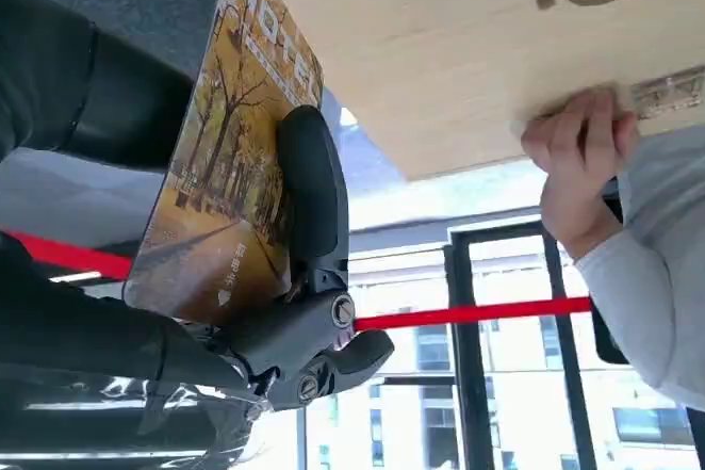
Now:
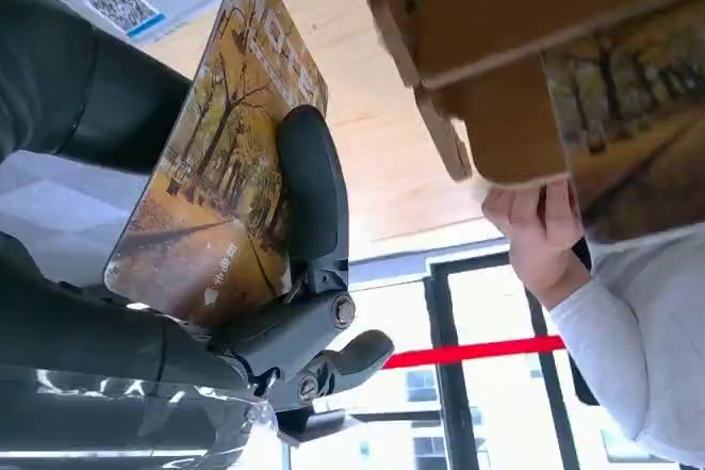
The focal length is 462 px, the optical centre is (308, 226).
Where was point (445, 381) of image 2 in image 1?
[460, 351]
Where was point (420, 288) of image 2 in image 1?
[440, 256]
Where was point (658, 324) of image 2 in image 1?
[690, 273]
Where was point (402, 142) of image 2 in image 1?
[450, 53]
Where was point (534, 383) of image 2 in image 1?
[549, 355]
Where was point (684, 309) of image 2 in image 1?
out of view
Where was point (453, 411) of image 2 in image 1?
[466, 381]
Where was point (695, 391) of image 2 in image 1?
out of view
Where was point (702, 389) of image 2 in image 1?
out of view
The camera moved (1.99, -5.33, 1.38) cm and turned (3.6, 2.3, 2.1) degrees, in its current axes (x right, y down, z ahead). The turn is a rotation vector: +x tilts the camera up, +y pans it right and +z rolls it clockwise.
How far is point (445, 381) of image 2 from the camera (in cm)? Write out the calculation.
Same point in image 1: (460, 351)
Lens distortion: small
Without the rotation = (460, 351) rotated by (-3.6, -2.3, -2.1) degrees = (447, 376)
Shift in y = 376 - 381 = -5 px, too small to triangulate
Depth ~ 337.1 cm
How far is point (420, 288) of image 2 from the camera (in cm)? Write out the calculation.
Same point in image 1: (440, 256)
Lens distortion: small
Without the rotation = (440, 256) rotated by (-3.6, -2.3, -2.1) degrees = (422, 280)
Shift in y = 280 - 288 = -8 px, too small to triangulate
Depth ~ 371.9 cm
